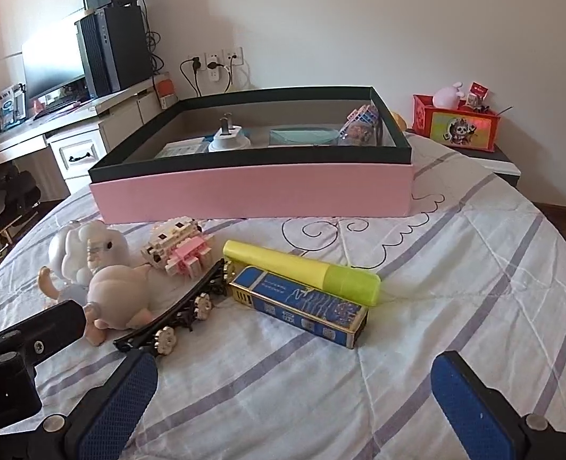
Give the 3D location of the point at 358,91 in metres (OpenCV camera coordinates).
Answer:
(0.101, -0.192, 0.413)

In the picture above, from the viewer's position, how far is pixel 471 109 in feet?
3.63

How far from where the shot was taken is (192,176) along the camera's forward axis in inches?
9.99

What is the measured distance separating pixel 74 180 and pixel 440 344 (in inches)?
53.94

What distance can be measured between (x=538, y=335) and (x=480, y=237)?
0.308 feet

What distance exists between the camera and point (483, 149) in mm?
1123

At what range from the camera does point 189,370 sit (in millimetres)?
156

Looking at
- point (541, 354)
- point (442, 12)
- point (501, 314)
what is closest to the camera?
point (541, 354)

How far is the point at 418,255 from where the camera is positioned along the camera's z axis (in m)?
0.21

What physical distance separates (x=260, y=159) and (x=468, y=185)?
0.654ft

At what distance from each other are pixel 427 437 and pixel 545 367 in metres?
0.08

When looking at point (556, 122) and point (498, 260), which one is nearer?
point (498, 260)

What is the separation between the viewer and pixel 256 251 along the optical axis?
20.3 centimetres

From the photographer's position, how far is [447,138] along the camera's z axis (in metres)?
1.14

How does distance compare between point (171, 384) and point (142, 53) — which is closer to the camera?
point (171, 384)

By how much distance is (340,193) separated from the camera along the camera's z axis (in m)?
0.25

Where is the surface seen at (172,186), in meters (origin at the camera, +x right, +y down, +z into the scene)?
(-0.092, -0.037, 0.261)

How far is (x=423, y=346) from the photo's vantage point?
0.15m

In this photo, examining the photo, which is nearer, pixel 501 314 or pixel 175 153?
pixel 501 314

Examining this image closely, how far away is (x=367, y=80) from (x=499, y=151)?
2.085 ft

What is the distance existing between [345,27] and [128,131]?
3.133 ft

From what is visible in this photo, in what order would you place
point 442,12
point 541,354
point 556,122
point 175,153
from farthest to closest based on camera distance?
point 556,122, point 442,12, point 175,153, point 541,354

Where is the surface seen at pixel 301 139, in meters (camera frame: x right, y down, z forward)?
(0.017, -0.085, 0.299)
